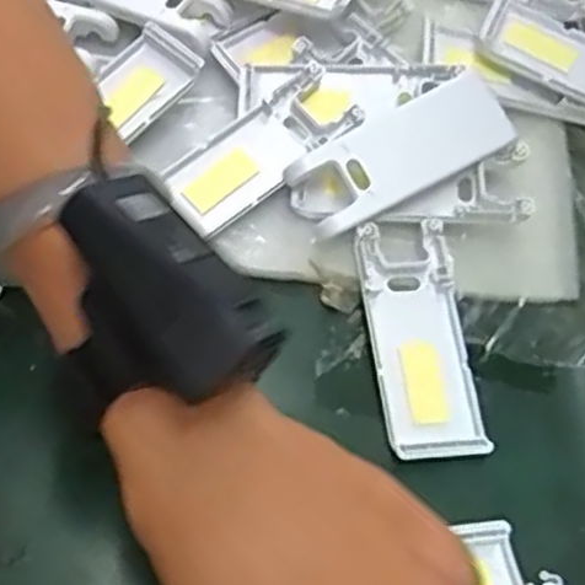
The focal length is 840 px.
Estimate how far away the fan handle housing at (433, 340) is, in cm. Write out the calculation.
Edges: (377, 223), (428, 458)
Physical span: about 10.3 cm
Span in the image = sqrt((428 - 377)^2 + (458 - 223)^2) = 240 px
Depth = focal length * physical span / span in the image = 840 * 10.3 / 240 = 36.0 cm
